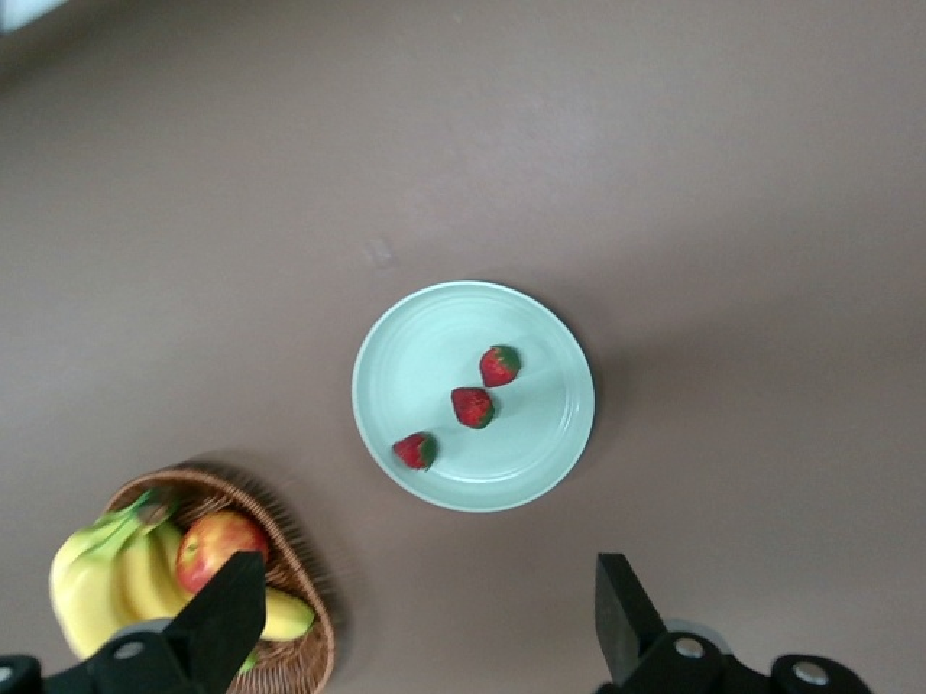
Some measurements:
**The plate at pixel column 413, row 369 stays where it is. Does the red apple need to be moved left or right to reach it?**
right

**To get to the brown wicker basket at pixel column 297, row 571, what vertical direction in the photo does the plate at pixel column 413, row 369 need to move in?**
down

**Check this for me: is the plate at pixel column 413, row 369 narrower than 40cm?**
Yep.

